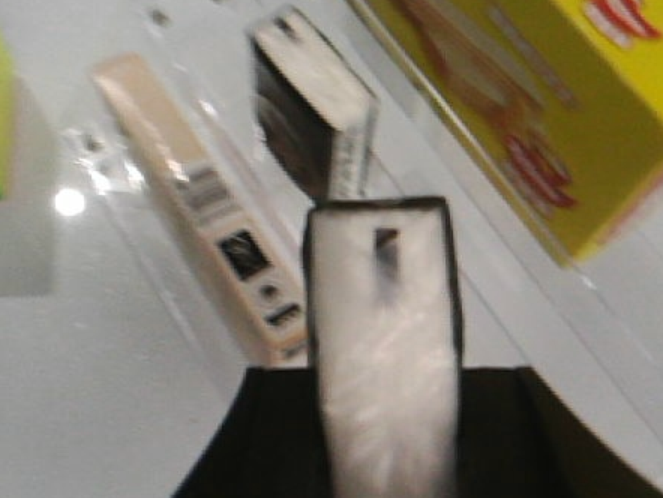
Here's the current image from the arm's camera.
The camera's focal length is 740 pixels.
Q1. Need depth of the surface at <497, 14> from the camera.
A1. 21.6 cm.

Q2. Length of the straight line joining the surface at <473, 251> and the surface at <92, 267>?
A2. 20.9 cm.

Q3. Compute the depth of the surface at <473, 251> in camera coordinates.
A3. 42.4 cm.

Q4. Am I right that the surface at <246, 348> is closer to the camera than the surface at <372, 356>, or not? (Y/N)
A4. N.

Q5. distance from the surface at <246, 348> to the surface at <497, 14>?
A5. 20.8 cm.

